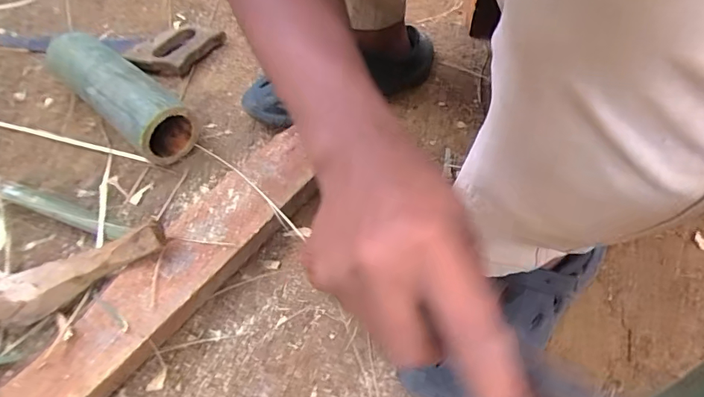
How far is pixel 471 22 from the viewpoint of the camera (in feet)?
2.211

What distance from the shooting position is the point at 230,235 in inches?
20.02

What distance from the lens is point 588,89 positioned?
0.139 m

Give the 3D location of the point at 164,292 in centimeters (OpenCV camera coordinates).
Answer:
(-19.7, 9.9, 47.7)

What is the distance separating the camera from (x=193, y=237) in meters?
0.504

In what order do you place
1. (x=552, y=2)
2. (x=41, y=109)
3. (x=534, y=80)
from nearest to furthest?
(x=552, y=2) < (x=534, y=80) < (x=41, y=109)

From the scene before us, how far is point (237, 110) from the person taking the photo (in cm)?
66.3

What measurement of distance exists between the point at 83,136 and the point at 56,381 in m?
0.367

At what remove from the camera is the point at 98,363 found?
0.439 m

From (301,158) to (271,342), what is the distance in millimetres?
215

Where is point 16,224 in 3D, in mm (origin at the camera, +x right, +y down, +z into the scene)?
(-430, 34, 583)

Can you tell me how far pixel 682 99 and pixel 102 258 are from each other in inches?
19.93

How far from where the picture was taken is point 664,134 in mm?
146

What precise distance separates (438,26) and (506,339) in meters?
0.642

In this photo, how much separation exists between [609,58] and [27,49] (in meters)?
0.963

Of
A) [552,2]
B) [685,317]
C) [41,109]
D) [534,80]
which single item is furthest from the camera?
[41,109]

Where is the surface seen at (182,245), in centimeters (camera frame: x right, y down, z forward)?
(-18.6, 5.2, 49.9)

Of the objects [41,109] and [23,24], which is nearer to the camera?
[41,109]

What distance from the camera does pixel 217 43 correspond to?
2.365ft

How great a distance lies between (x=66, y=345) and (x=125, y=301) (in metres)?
0.065

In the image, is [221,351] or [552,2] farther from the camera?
[221,351]

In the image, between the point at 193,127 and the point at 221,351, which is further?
the point at 193,127

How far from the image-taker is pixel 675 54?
0.120 meters
